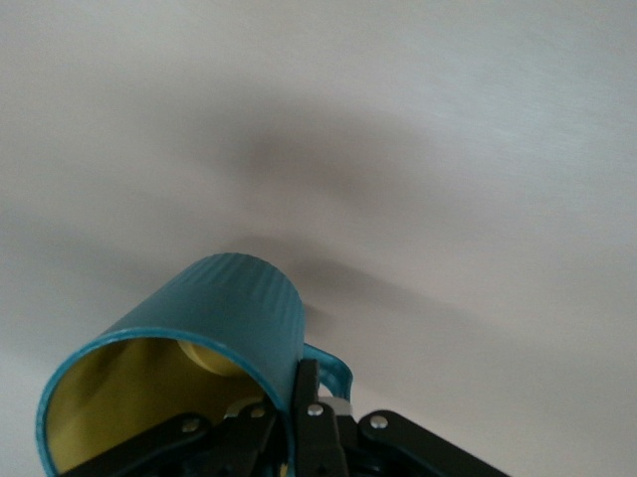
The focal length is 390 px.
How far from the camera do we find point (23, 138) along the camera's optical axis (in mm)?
258

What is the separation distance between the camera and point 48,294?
0.966 feet

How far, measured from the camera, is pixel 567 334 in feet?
0.77

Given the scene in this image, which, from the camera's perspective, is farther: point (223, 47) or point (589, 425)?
point (589, 425)

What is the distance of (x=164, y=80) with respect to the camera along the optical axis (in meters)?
0.23

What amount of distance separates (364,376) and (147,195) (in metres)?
0.19

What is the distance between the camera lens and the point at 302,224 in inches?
9.54

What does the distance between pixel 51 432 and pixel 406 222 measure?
0.19 m

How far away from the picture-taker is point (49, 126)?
9.91 inches

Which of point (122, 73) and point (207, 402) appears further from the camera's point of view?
point (122, 73)

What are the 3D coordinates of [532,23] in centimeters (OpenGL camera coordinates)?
(10.6, 10.8, -19.0)

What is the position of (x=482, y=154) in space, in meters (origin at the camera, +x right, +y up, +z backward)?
(0.089, 0.047, -0.212)

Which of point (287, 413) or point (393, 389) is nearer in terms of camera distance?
point (287, 413)

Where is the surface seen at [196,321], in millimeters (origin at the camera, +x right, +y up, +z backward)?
(-41, -27, -127)

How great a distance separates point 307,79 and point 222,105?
53 millimetres

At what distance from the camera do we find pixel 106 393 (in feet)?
0.55

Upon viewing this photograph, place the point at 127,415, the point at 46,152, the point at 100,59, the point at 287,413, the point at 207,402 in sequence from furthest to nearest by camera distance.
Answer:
the point at 46,152
the point at 100,59
the point at 207,402
the point at 127,415
the point at 287,413

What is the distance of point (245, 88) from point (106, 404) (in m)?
0.18

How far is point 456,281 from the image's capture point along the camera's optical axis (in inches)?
9.31

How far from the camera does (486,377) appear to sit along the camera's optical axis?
253mm

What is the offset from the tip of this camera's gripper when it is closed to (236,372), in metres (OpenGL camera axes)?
(-0.040, -0.020, -0.068)

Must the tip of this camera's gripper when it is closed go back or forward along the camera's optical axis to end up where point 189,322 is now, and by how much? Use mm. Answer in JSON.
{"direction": "back", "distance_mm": 38}

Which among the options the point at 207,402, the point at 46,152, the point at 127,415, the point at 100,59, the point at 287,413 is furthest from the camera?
the point at 46,152

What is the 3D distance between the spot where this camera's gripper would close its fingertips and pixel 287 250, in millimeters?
101

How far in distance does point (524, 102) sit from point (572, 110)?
25mm

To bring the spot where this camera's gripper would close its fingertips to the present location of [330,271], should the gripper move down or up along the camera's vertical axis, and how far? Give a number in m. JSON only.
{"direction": "up", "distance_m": 0.039}

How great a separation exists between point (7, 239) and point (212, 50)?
214 millimetres
